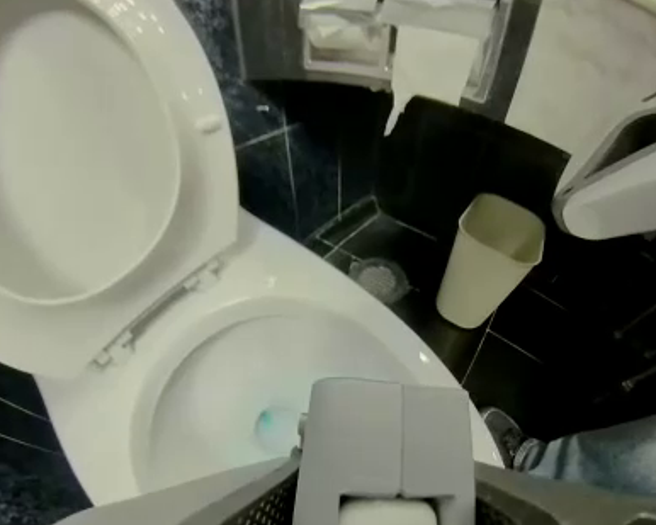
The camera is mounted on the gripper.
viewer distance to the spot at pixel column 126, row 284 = 9.0 in
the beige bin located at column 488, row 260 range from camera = 19.7 in
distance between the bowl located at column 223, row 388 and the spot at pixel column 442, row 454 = 15.2 in
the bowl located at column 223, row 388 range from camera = 14.2 in
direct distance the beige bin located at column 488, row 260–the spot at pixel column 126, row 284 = 24.0 in
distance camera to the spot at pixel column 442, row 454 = 2.4 in
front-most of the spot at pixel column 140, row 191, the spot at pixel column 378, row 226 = the spot at pixel column 140, row 191
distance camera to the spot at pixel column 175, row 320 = 11.9 in
